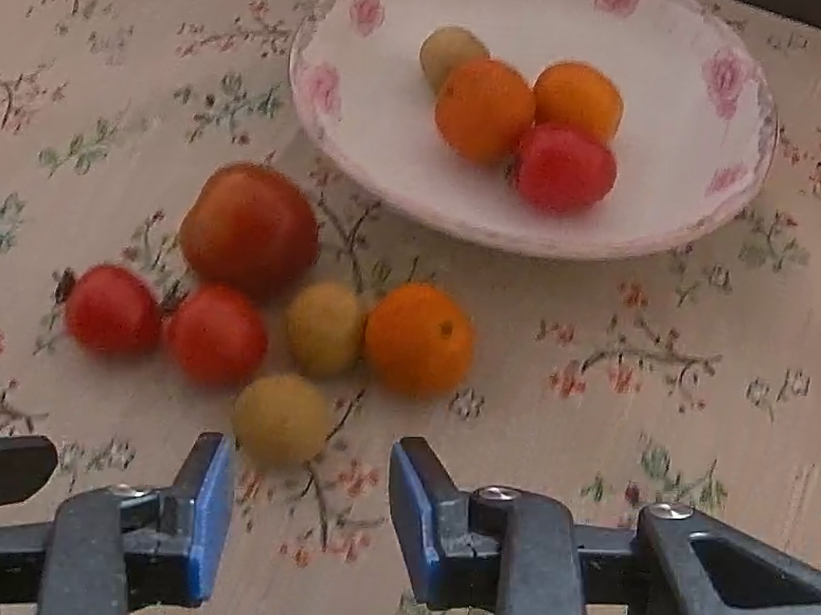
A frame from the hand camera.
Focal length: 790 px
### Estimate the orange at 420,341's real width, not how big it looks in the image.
3.1cm

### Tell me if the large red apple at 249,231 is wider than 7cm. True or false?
false

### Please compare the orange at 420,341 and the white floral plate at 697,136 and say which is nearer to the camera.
the orange

